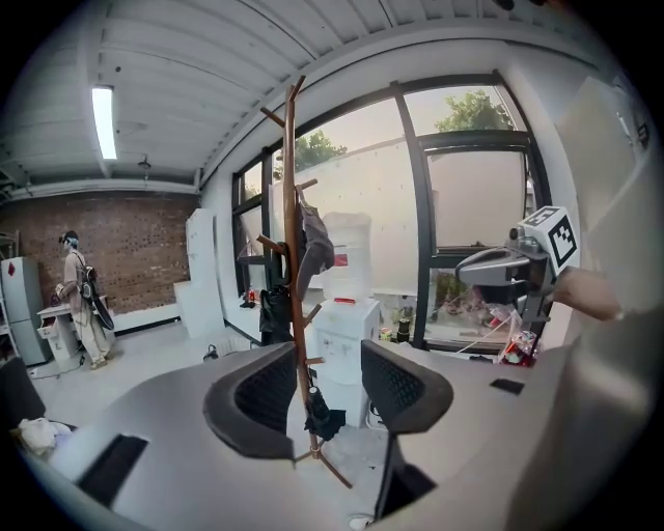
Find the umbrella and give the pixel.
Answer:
(321,414)

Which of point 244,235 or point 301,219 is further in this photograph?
point 244,235

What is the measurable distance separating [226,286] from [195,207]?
1954 mm

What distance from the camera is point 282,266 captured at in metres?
0.404

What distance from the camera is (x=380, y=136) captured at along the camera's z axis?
1074mm

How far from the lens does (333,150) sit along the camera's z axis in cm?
131.9

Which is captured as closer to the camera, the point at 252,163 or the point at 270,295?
the point at 270,295

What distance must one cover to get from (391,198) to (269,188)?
1529mm

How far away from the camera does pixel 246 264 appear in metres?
2.517

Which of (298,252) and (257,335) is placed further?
(257,335)

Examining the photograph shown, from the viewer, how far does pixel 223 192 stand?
2.192 m

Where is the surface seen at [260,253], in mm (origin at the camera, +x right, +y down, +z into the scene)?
(-994, -176, 2168)

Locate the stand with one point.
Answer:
(294, 259)

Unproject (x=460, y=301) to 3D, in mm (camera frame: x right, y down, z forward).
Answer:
(1020, 279, 999)

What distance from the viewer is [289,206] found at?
39.2cm

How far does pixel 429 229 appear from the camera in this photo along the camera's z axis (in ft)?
3.024

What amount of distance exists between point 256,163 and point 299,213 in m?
2.389

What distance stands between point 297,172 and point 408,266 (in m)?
1.499

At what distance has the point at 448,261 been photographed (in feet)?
2.973
